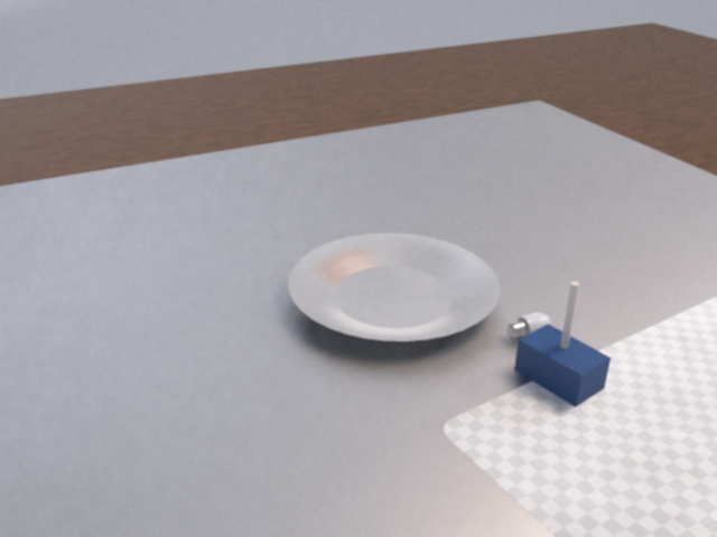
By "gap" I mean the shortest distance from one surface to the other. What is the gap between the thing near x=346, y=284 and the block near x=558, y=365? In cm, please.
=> 4.7
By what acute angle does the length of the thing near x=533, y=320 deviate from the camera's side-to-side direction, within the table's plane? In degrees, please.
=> 24
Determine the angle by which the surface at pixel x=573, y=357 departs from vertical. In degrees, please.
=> 90
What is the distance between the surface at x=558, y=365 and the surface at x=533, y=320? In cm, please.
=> 7.7
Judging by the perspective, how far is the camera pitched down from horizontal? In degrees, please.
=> 29
